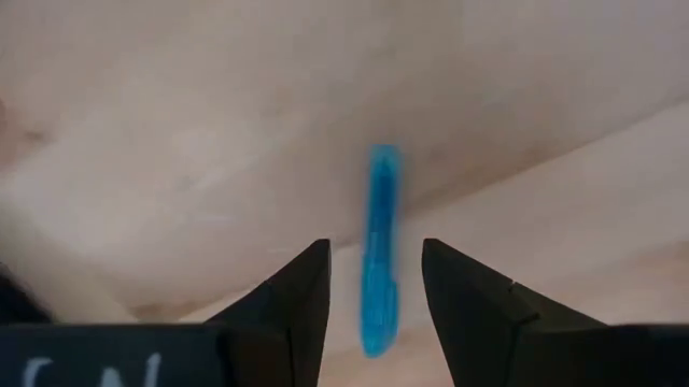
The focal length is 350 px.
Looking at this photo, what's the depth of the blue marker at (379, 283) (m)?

0.140 m

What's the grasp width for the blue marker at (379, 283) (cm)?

1.2 cm

